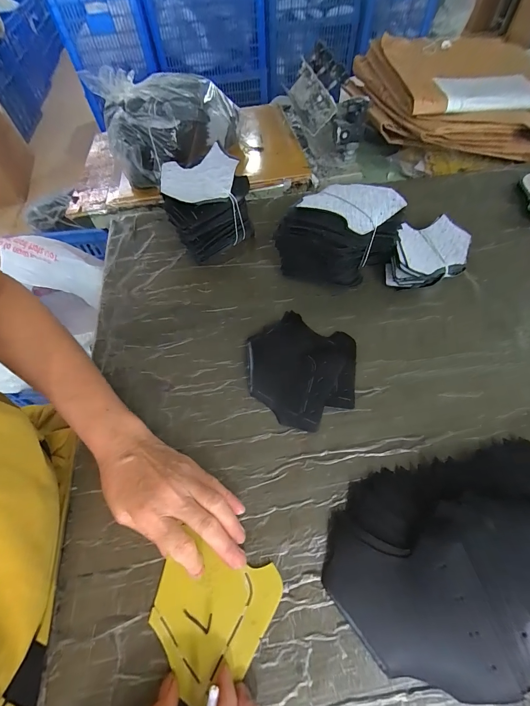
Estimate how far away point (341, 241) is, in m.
0.379
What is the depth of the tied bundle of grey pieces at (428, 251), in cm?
45.1
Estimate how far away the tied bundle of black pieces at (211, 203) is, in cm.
45.4
